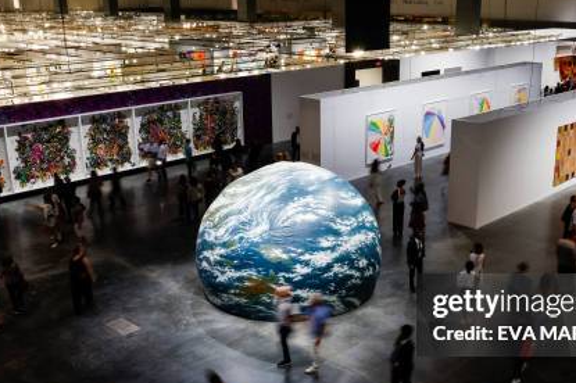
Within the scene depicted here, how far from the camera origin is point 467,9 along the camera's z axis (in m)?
34.3

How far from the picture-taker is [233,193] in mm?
11145

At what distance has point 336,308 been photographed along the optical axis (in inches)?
426

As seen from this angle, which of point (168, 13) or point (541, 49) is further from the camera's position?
point (168, 13)

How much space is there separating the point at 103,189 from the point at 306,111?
5.82 m

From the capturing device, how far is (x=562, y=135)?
17.7 m

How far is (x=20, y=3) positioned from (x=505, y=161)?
46.0m

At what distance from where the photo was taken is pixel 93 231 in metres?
15.5

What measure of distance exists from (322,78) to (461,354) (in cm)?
1543

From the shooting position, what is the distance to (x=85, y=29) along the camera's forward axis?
32.4 meters

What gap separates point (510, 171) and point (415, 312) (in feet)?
20.7

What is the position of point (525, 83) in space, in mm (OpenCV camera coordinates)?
(8990, -4082, 25699)

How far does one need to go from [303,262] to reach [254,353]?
1484 millimetres

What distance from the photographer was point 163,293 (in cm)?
1217

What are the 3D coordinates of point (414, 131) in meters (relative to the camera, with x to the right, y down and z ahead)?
(3.90, -1.87, 21.14)

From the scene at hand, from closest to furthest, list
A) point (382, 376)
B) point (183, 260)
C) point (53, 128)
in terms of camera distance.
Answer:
point (382, 376), point (183, 260), point (53, 128)

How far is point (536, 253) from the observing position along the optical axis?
44.5ft

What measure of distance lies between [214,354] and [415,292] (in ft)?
12.4

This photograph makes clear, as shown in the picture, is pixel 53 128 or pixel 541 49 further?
pixel 541 49

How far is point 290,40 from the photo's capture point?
26.0 meters

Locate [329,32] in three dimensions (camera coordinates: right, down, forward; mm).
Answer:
(1973, -7438, 32570)

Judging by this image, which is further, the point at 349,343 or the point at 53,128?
the point at 53,128

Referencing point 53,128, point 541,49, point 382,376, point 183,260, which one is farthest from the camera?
point 541,49
